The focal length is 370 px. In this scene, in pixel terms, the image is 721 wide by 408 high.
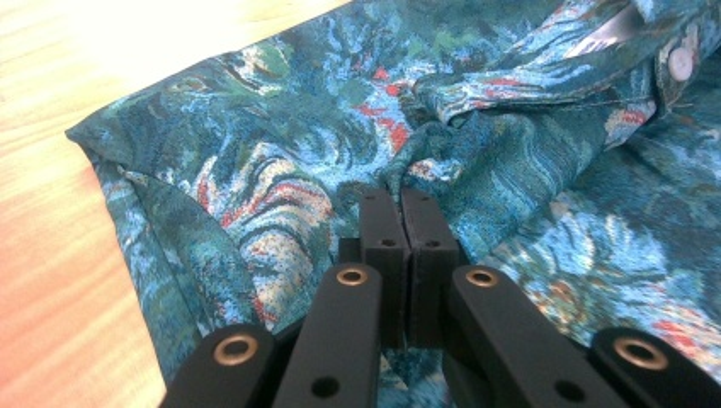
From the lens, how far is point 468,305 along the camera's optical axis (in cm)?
6.4

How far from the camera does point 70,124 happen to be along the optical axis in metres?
0.186

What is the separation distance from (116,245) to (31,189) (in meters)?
0.062

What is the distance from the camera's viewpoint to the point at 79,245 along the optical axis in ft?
0.476

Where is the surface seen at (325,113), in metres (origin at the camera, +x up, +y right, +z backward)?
(0.043, -0.016, -0.176)

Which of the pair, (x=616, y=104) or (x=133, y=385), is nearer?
(x=133, y=385)

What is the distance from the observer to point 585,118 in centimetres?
14.0

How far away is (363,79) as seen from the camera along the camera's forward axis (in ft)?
0.621

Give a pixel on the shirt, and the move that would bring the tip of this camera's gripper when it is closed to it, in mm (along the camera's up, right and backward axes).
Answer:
(475, 153), offset (23, 28, -10)

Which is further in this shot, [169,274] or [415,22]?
[415,22]

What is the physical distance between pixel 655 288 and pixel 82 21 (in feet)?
1.113

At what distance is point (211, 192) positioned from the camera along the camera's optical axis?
0.142 meters

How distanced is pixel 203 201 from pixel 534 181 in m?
0.121

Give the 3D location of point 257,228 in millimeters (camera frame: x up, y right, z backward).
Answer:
(-9, -34, -126)

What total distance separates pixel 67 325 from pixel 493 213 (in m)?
0.151

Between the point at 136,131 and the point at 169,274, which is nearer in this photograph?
the point at 169,274

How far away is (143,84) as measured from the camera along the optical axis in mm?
203

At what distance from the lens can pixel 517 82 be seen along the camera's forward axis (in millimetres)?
143
